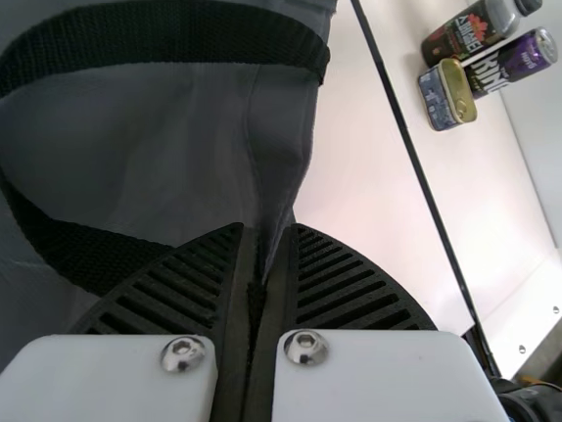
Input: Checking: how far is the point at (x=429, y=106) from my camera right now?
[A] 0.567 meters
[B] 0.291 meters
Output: A
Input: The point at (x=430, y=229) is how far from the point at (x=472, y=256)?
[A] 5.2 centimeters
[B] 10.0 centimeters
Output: B
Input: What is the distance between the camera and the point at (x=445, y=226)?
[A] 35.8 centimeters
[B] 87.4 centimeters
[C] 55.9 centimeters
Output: C
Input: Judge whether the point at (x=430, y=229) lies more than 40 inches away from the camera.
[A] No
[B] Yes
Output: A
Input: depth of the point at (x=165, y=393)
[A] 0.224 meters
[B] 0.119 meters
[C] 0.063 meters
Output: C
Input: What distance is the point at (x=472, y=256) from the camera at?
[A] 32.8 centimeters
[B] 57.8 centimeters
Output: B
